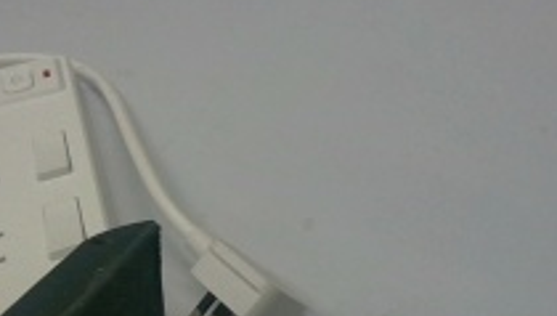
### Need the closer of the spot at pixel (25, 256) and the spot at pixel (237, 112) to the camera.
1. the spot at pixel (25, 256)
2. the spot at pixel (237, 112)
1.

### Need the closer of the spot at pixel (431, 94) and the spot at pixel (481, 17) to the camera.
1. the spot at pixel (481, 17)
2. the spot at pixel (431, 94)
2.

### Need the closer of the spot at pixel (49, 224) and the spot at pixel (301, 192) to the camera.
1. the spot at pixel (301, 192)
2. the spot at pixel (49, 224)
2.

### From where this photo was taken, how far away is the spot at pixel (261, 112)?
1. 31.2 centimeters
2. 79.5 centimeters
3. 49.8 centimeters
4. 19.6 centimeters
1.

